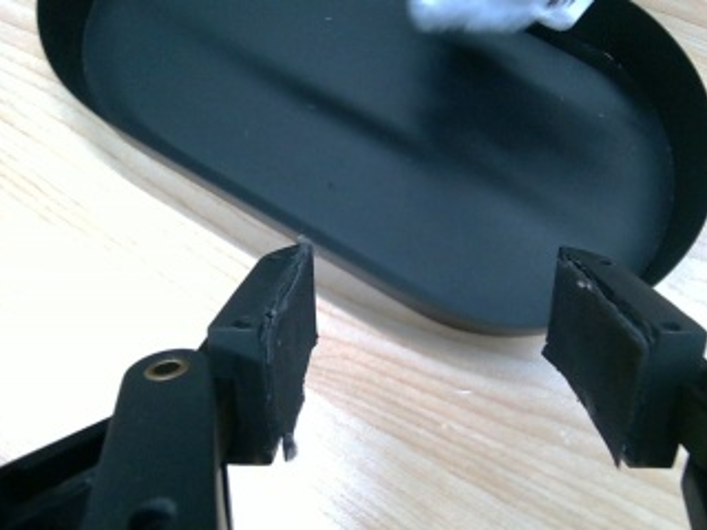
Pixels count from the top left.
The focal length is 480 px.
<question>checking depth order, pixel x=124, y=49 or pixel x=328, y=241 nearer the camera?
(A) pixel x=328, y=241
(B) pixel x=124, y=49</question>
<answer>(A)</answer>
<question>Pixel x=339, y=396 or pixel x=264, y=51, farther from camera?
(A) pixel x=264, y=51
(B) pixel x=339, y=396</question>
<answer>(A)</answer>
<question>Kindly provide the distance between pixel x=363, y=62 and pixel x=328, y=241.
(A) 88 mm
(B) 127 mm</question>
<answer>(A)</answer>
